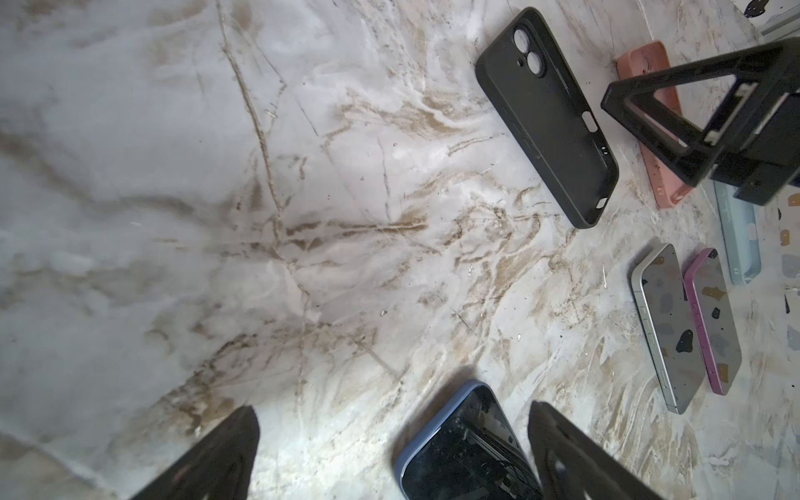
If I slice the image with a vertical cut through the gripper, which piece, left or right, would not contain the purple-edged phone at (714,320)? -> left
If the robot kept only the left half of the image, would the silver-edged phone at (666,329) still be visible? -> no
